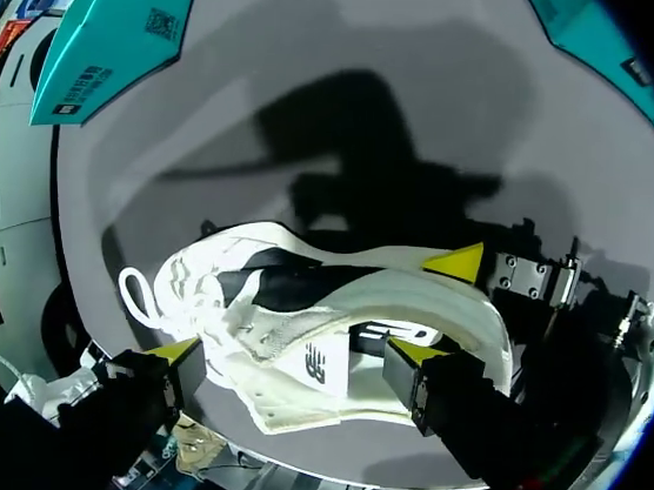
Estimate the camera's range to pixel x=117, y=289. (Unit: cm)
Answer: 32.7
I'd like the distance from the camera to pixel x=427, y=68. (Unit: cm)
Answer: 14.2
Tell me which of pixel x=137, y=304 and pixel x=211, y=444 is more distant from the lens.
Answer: pixel x=211, y=444
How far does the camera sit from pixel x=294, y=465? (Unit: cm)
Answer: 30.3
